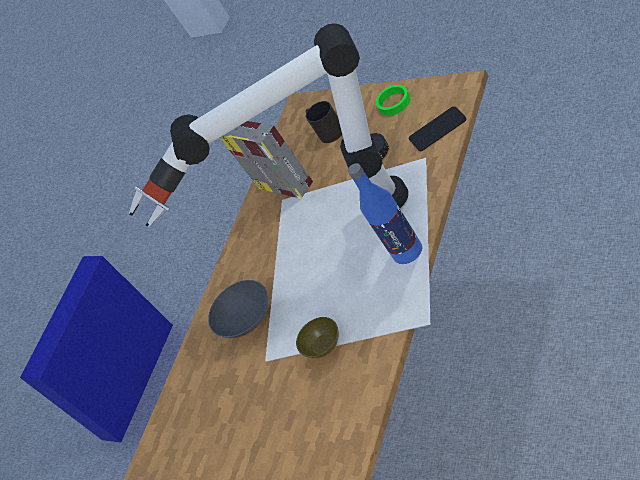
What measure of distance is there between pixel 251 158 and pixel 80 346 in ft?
4.044

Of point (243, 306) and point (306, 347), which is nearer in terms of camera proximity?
point (306, 347)

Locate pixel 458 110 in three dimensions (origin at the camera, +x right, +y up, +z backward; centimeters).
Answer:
(35.5, 33.2, -246.0)

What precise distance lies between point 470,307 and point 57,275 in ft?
6.667

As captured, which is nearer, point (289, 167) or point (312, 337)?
point (312, 337)

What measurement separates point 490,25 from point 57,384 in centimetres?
225.2

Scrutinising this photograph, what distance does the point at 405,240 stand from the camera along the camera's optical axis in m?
2.179

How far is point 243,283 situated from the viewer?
93.87 inches

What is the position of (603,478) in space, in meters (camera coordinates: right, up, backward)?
(0.775, -0.652, -2.628)

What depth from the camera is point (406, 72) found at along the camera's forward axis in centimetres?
408.0

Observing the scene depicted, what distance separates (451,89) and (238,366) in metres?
0.918

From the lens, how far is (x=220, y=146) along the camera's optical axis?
4.360 meters

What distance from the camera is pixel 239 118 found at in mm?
2142

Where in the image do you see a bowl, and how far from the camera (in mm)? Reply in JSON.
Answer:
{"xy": [317, 338], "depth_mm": 2209}

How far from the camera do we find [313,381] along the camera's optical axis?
214.7 cm

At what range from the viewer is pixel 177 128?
219.6cm

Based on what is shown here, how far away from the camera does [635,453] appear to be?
263.0 centimetres

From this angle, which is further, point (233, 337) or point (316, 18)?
point (316, 18)
